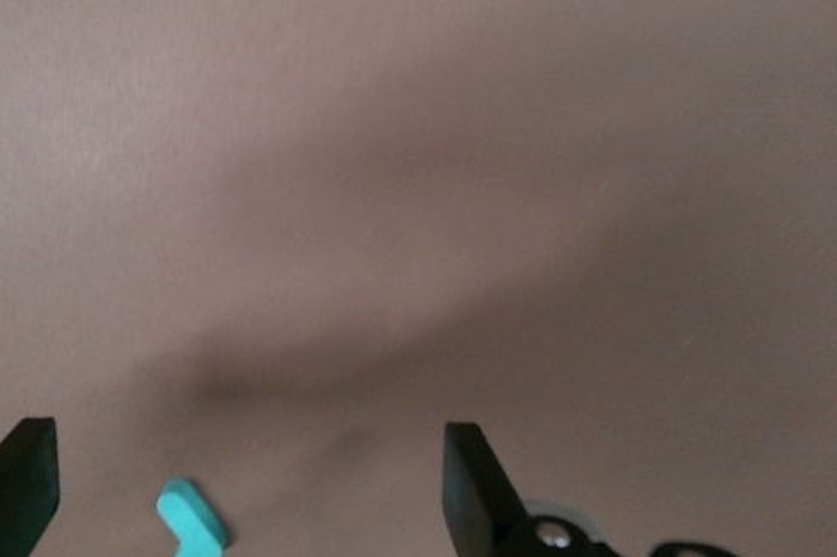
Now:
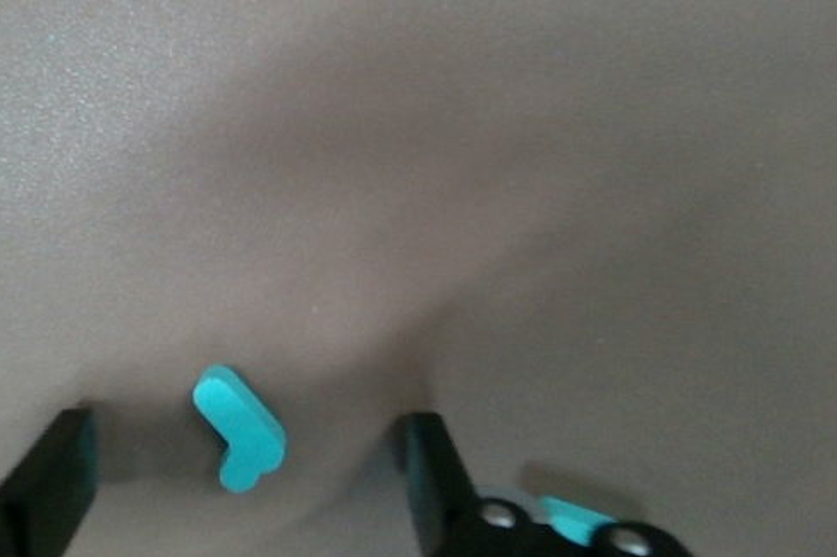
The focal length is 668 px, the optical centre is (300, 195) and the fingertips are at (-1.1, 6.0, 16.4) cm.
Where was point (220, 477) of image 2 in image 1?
out of view
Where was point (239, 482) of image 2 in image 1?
out of view
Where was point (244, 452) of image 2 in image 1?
[192, 551]
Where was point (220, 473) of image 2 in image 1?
out of view
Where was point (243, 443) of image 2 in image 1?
[192, 544]
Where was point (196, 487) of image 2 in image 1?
out of view
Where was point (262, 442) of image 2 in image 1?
[206, 545]
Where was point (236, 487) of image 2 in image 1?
out of view
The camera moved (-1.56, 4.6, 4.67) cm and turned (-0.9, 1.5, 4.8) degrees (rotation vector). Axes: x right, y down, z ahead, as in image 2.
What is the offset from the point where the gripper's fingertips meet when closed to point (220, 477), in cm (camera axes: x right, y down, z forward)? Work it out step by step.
In image 1: out of view, so can't triangulate
Depth ≈ 14.6 cm
Right of the camera = (x − centre x) × depth / focal length = (220 − 300) × 14.6 / 668 = -1.7 cm
Down from the camera = (y − centre y) × depth / focal length = (477 − 195) × 14.6 / 668 = 6.2 cm
Offset = (right, down, depth) − fingertips = (-1.7, 6.2, 14.6) − (-1.1, 6.0, 16.4) = (-0.6, 0.2, -1.8) cm
Between the fingers? yes
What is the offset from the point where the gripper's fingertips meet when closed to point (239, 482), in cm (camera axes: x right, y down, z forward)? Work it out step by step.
In image 1: out of view, so can't triangulate
Depth ≈ 14.5 cm
Right of the camera = (x − centre x) × depth / focal length = (239 − 300) × 14.5 / 668 = -1.3 cm
Down from the camera = (y − centre y) × depth / focal length = (482 − 195) × 14.5 / 668 = 6.2 cm
Offset = (right, down, depth) − fingertips = (-1.3, 6.2, 14.5) − (-1.1, 6.0, 16.4) = (-0.2, 0.2, -1.9) cm
Between the fingers? yes
